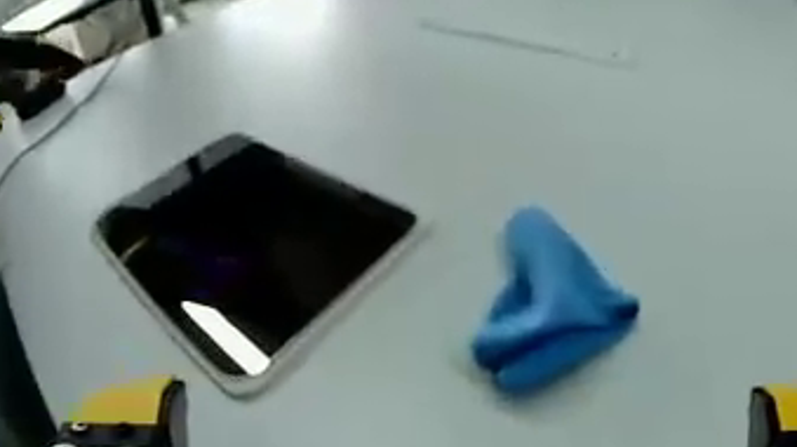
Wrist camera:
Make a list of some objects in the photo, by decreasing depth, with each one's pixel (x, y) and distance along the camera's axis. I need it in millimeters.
1. black tablet: [240, 248]; 301 mm
2. blue cloth: [553, 314]; 214 mm

